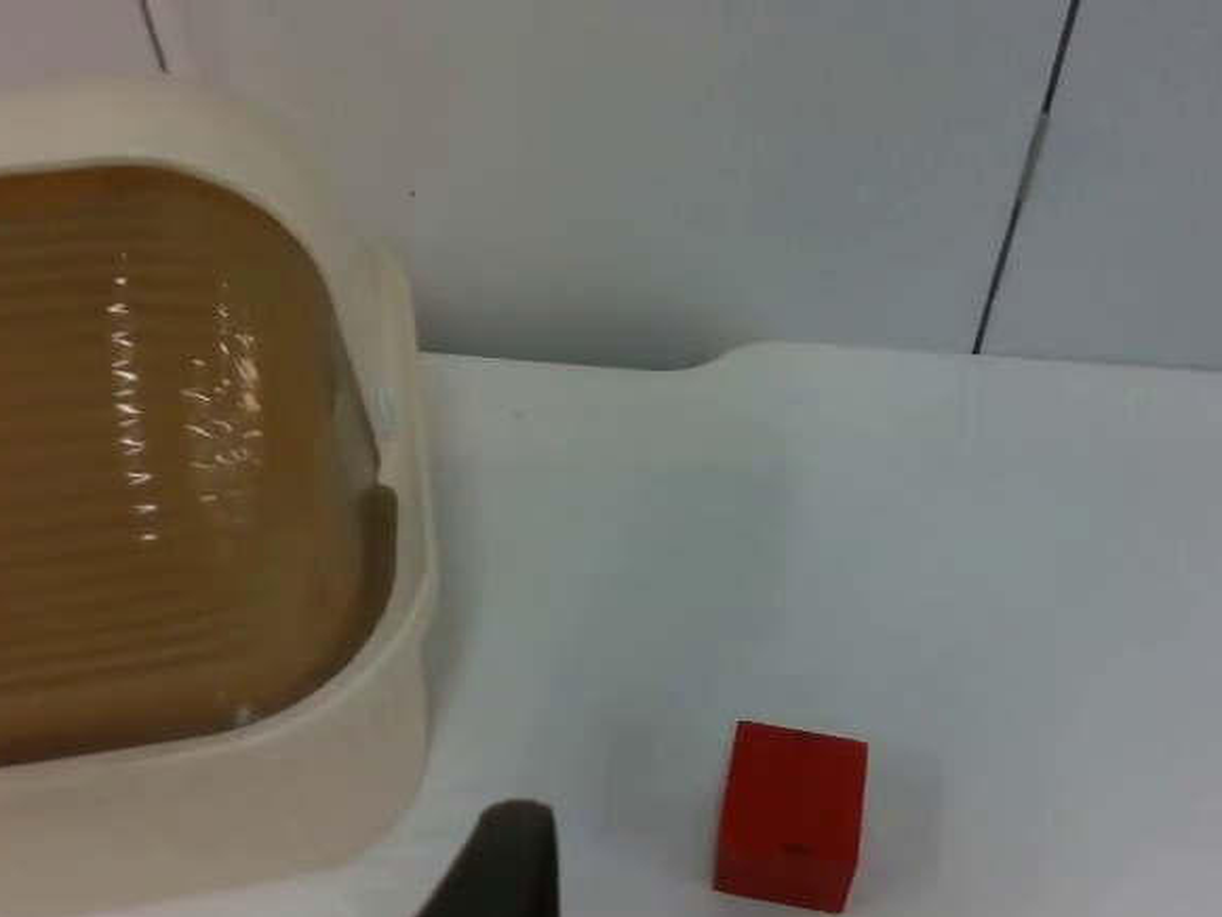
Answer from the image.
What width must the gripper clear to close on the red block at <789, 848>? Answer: I'd say 4.9 centimeters.
